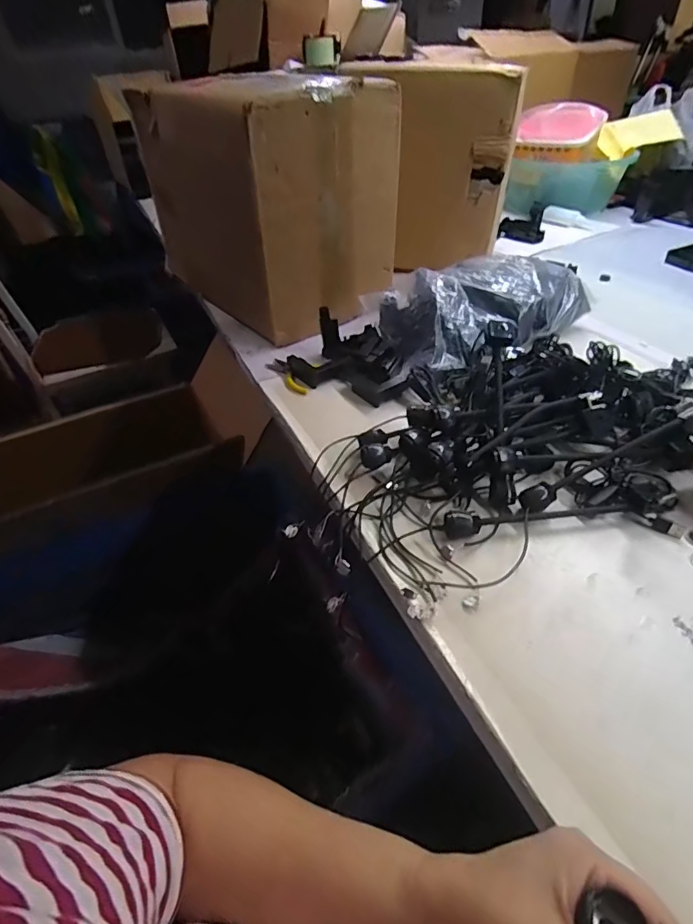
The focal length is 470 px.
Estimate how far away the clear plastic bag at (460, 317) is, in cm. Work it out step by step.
Edge pixels: (377, 330), (585, 290)
Real size ≈ 34.8 cm
Apparent size = √((585 − 377)² + (330 − 290)²) = 212 px
Distance = focal length × real size / apparent size = 470 × 34.8 / 212 = 77.2 cm
